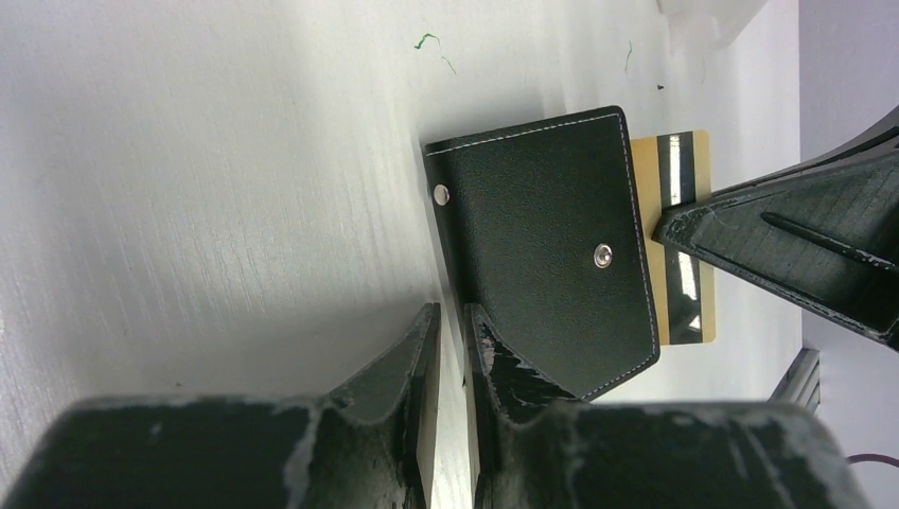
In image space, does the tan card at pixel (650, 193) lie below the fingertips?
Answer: Nope.
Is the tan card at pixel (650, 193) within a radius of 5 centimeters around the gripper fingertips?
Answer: Nope.
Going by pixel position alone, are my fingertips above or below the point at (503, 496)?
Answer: Above.
